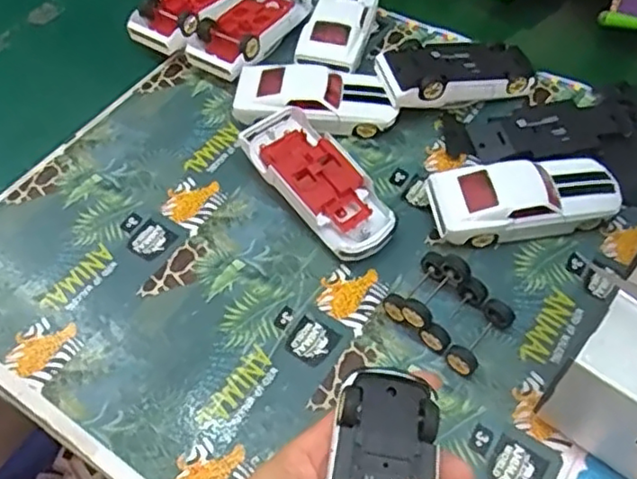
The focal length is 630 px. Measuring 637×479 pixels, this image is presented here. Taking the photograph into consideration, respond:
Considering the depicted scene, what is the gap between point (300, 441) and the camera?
326 mm

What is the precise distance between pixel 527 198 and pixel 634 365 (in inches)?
5.84

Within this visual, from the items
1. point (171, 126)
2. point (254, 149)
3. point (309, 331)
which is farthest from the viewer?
point (171, 126)

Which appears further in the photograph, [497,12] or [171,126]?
[497,12]

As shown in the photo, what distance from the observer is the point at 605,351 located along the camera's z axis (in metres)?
0.311

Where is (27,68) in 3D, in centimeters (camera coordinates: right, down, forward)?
(-27.4, -16.1, 59.5)

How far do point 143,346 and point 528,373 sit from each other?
0.244 m

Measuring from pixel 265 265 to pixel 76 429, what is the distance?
0.157 meters

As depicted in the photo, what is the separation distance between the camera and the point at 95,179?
49.0cm

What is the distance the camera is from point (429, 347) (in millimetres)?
399

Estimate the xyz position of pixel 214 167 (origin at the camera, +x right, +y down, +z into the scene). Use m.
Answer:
(-0.081, -0.057, 0.495)

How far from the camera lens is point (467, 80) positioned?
49.2 cm

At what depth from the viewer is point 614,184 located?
44.5cm

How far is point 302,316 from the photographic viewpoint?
41.7 centimetres

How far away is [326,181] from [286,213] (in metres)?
0.041

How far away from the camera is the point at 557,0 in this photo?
64.3 centimetres

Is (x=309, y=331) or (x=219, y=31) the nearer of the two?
(x=309, y=331)

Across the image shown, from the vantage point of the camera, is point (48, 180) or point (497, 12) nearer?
point (48, 180)

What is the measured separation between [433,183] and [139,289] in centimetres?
21.8

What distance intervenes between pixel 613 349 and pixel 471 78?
256 mm

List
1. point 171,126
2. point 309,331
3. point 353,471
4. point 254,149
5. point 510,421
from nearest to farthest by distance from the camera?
point 353,471 → point 510,421 → point 309,331 → point 254,149 → point 171,126

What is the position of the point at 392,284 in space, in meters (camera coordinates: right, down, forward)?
(0.050, 0.031, 0.430)

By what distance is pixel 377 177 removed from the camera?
0.483 meters
